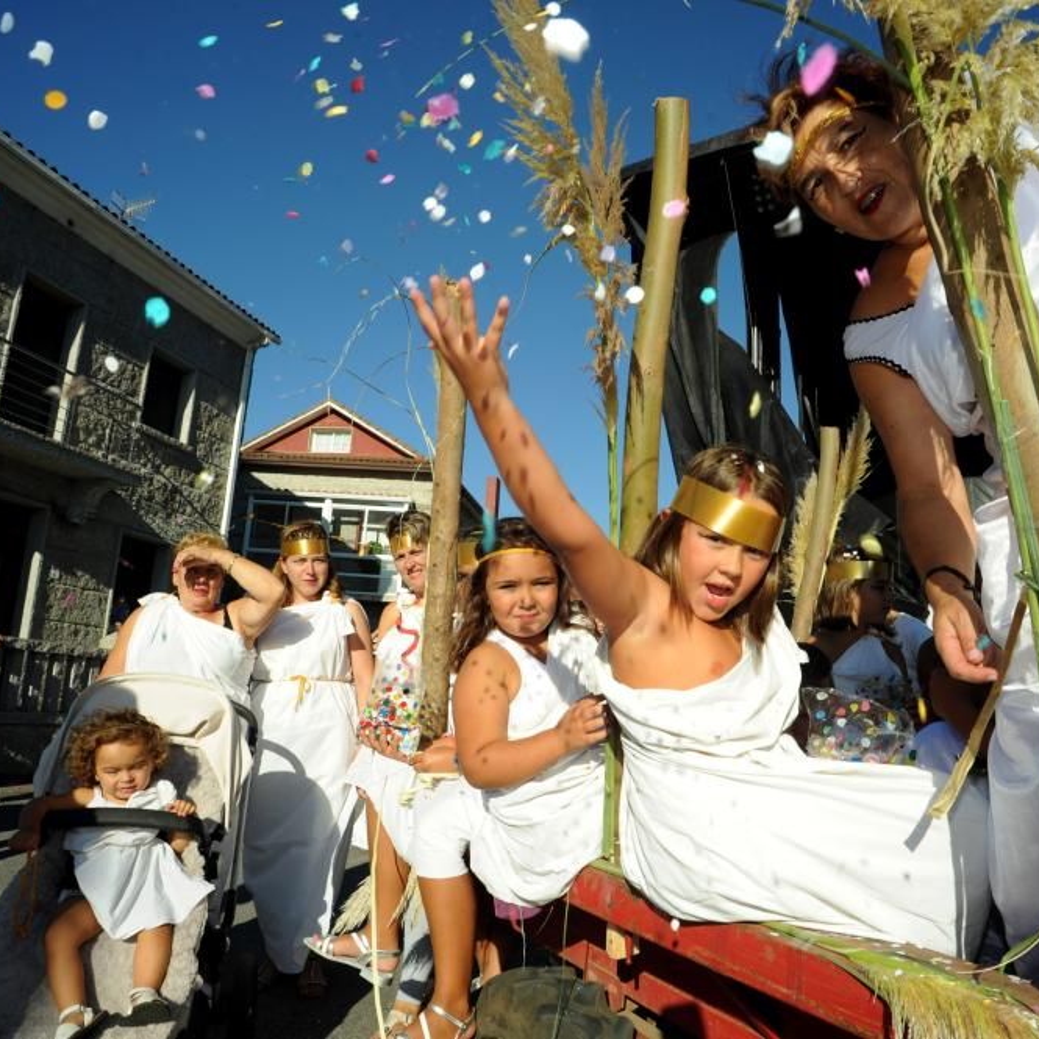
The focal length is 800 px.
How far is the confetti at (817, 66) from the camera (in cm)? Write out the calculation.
Opposite edges: (836, 47), (803, 92)
Physical size ≈ 13.2 cm
Apparent size = √((836 - 803)² + (92 - 47)²) = 56 px
Depth = focal length × physical size / apparent size = 800 × 13.2 / 56 = 188.6 cm
